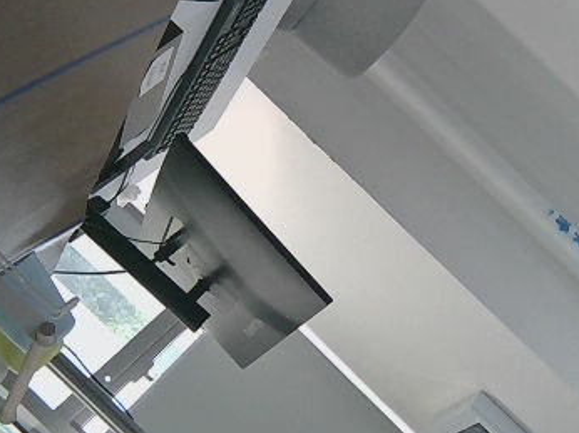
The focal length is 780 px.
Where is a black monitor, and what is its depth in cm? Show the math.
Location: (211, 264)
Edges: (151, 201), (277, 342)
Apparent span = √((277 - 151)² + (342 - 201)²) = 189 px
Physical span ≈ 30.6 cm
Distance from the camera = focal length × physical span / apparent span = 780 × 30.6 / 189 = 126.3 cm
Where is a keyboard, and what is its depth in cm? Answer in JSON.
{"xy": [241, 5], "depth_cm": 126.7}
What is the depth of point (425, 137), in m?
2.64
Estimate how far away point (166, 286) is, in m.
1.26
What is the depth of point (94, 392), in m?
1.36
